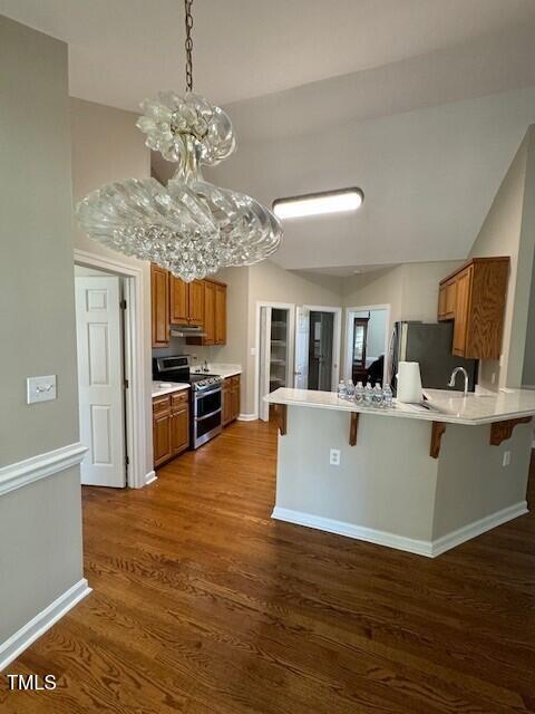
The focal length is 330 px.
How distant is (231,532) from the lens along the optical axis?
2.47 metres

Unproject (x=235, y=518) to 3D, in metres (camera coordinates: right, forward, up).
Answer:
(-0.26, 2.66, -1.31)

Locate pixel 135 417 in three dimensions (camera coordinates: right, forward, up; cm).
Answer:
(-122, 302, -56)

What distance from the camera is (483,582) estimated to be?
79.0 inches

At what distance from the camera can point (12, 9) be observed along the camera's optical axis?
139 cm

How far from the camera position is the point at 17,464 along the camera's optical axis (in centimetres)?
151

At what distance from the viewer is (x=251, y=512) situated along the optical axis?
2740 millimetres

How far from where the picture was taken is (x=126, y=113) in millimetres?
2553

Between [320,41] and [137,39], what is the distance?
886 millimetres

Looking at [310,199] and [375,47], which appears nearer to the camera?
[375,47]

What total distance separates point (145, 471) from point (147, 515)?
1.86ft

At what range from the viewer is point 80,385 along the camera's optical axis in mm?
3035

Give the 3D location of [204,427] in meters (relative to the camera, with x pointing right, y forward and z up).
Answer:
(-0.84, 4.32, -0.94)

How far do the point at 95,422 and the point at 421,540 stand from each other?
9.49 ft

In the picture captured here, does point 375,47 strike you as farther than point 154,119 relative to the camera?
Yes

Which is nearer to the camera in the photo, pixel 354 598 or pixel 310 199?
pixel 354 598

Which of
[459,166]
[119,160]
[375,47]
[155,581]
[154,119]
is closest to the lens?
[154,119]

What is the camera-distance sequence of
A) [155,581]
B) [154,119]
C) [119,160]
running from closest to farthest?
[154,119] < [155,581] < [119,160]

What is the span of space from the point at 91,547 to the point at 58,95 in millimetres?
2718

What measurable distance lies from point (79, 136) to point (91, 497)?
9.50 feet

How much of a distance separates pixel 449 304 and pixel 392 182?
1.59m

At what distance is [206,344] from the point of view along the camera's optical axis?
16.6 feet

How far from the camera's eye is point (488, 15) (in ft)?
4.87
